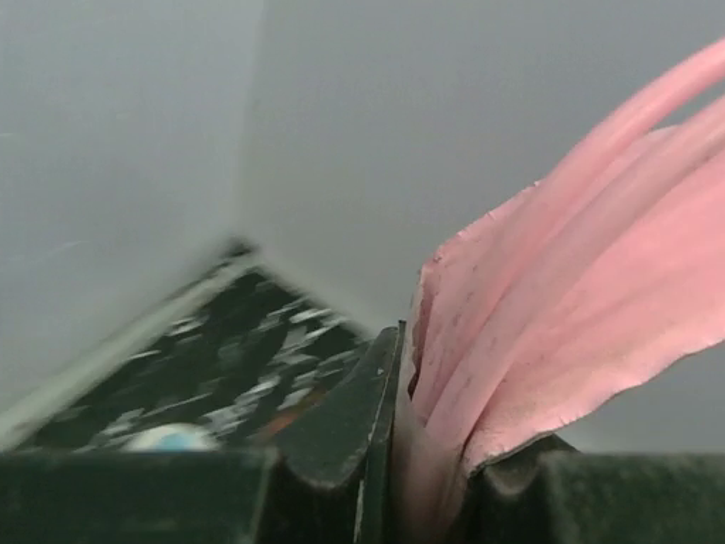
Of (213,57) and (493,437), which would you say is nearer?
(493,437)

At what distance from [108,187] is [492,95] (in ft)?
1.132

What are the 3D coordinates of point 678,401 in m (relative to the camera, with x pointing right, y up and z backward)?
(0.320, -0.131, -0.585)

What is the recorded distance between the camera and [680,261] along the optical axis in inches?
2.86

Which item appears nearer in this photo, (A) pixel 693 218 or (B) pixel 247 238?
(A) pixel 693 218

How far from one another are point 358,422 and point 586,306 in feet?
0.121

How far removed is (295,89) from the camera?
0.640 meters

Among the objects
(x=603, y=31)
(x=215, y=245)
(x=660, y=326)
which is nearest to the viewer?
(x=660, y=326)

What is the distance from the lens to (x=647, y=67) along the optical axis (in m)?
0.465

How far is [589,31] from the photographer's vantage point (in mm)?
476

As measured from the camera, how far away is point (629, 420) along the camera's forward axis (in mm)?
624

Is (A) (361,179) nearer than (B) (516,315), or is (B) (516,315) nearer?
(B) (516,315)

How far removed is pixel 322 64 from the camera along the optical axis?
0.609 metres

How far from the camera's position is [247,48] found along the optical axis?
0.614m

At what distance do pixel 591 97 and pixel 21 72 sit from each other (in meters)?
0.421

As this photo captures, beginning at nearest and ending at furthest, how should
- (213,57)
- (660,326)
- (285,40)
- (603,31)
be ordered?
(660,326), (603,31), (213,57), (285,40)

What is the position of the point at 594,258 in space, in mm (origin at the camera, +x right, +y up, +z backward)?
(30, 2, -77)

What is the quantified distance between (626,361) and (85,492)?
5.9 cm

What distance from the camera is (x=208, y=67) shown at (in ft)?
1.899

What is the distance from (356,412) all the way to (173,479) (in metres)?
0.055

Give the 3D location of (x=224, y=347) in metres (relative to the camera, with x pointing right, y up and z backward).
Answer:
(-0.142, -0.079, -0.660)

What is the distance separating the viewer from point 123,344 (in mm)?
634

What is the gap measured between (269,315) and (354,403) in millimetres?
614
